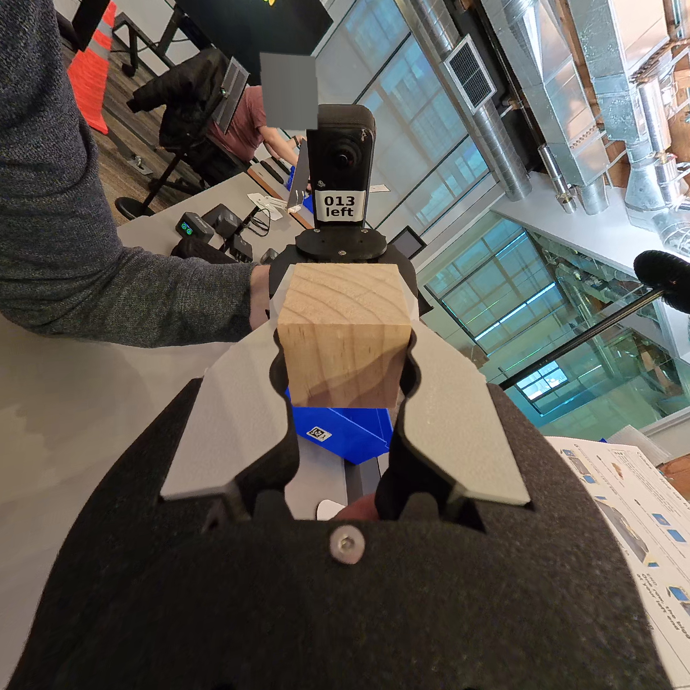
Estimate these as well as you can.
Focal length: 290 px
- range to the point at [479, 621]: 0.04 m
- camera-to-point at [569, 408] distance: 4.76 m
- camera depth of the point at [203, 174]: 1.97 m
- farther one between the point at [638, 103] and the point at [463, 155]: the point at [463, 155]
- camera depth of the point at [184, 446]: 0.07 m
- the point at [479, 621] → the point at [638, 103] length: 3.43 m
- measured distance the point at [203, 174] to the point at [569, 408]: 5.86 m
